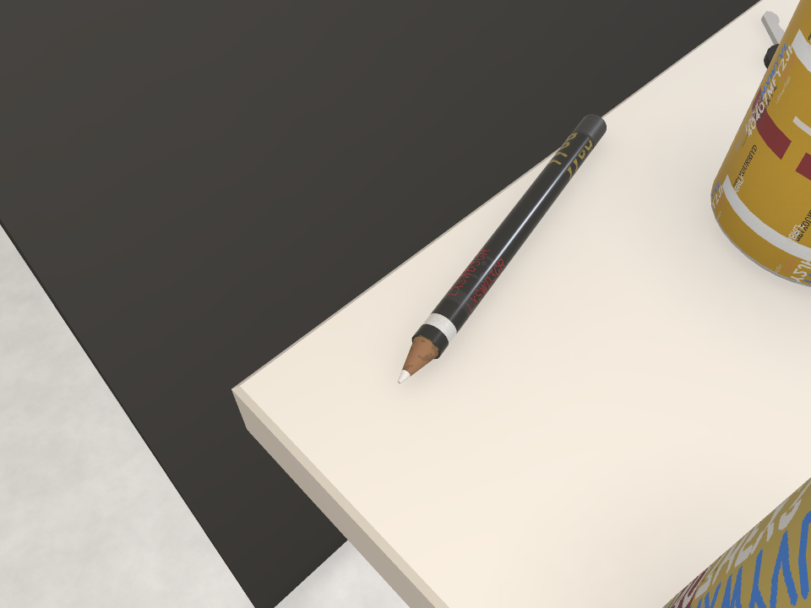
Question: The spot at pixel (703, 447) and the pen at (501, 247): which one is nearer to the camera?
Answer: The spot at pixel (703, 447) is closer.

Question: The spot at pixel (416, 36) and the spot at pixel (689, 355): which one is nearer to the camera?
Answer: The spot at pixel (689, 355) is closer.

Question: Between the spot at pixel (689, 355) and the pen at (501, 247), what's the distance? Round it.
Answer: ~6 centimetres

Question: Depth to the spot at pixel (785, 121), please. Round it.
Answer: The depth is 20 centimetres.

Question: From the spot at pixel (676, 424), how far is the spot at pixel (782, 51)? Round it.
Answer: They're about 11 centimetres apart.

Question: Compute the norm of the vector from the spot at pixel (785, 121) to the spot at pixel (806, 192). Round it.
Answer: About 2 centimetres.

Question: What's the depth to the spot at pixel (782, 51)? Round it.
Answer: 20 centimetres, roughly.

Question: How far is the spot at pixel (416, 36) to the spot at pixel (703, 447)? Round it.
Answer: Just about 40 centimetres.

